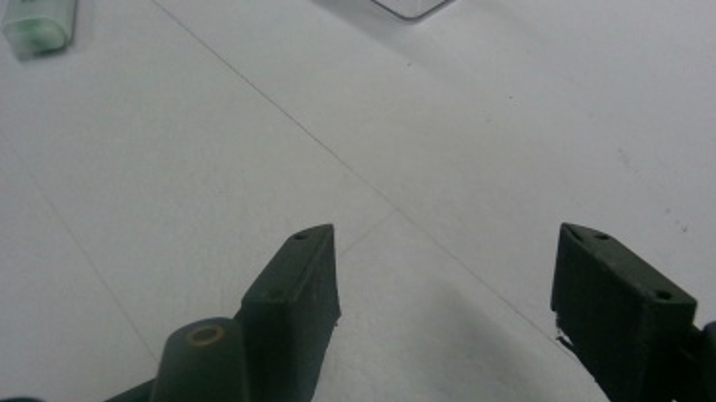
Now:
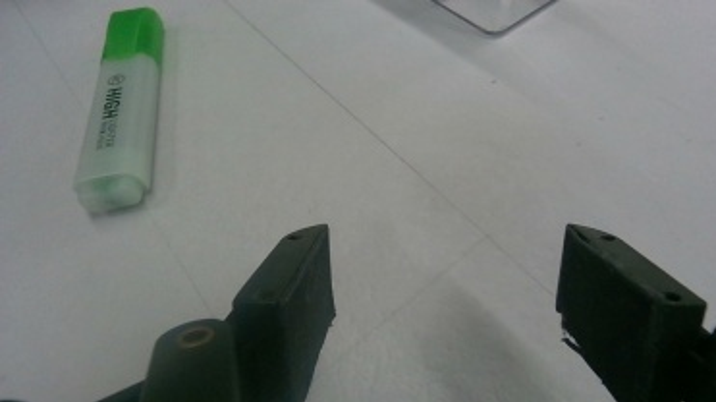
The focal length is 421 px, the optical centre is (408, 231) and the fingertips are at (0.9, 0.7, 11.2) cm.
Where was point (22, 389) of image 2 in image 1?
out of view
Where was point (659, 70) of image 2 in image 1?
[563, 52]
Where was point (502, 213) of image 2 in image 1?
[414, 187]
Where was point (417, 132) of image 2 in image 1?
[333, 114]
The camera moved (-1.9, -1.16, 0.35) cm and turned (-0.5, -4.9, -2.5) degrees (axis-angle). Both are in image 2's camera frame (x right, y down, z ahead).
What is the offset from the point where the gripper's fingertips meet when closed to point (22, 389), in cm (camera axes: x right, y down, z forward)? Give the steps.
Same point in image 1: out of view, so can't triangulate
Estimated depth ≈ 13.5 cm
Right of the camera = (x − centre x) × depth / focal length = (22 − 408) × 13.5 / 421 = -12.4 cm
Down from the camera = (y − centre y) × depth / focal length = (389 − 231) × 13.5 / 421 = 5.1 cm
Offset = (right, down, depth) − fingertips = (-12.4, 5.1, 13.5) − (0.9, 0.7, 11.2) = (-13.3, 4.4, 2.3) cm
Would closing now pinch that exact spot? no
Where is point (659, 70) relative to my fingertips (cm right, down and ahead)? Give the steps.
Same point in image 1: (563, 52)
Lens distortion: small
Without the rotation = (563, 52) rotated by (0.5, 4.9, 2.5) degrees = (614, 49)
Disparity in x = 614 − 659 = -45 px
Pixels from centre = 614 − 408 = 206 px
Depth = (focal length × move right − pixels from centre × move ahead) / disparity = (421 × (-1.9) − 206 × 0.35) / (-45) = (-799.9 − 72.1) / (-45) = -872 / (-45) = 19.4 cm
Right of the camera ≈ 11.7 cm
Down from the camera ≈ -7.5 cm
Offset = (right, down, depth) − fingertips = (11.7, -7.5, 19.4) − (0.9, 0.7, 11.2) = (10.8, -8.2, 8.2) cm
Would closing now pinch that exact spot? no
